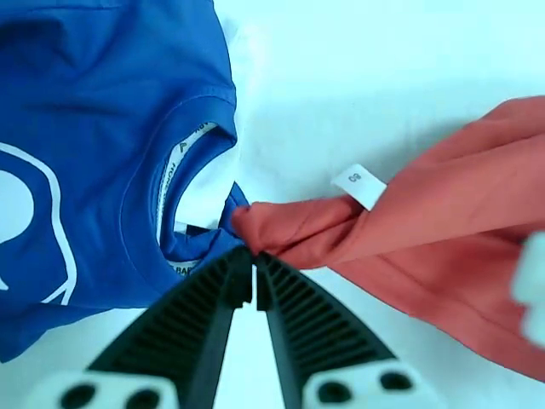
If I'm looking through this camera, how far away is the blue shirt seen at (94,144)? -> 0.191 m
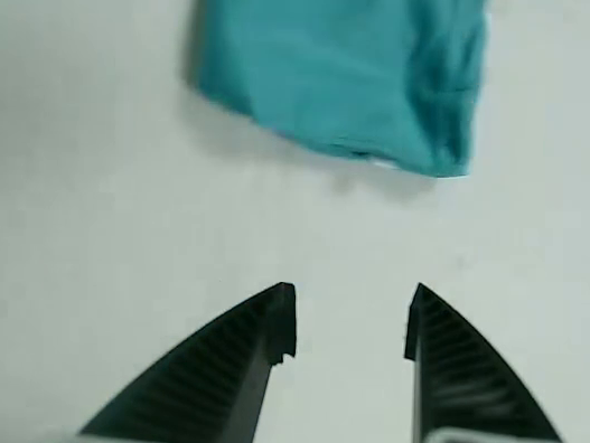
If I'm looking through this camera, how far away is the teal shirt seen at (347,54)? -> 0.292 m
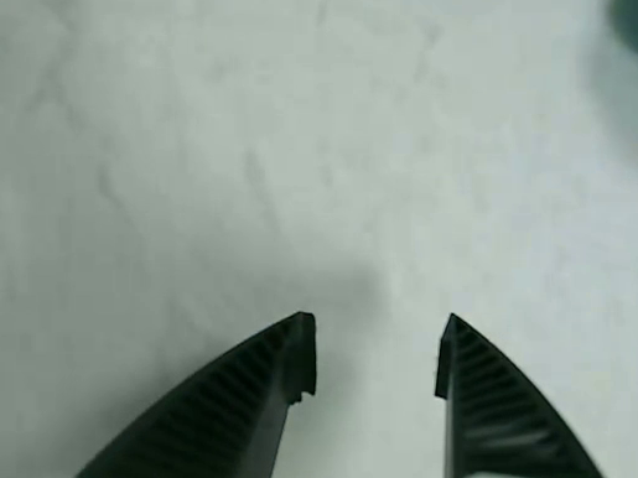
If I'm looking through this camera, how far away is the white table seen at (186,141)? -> 0.153 m
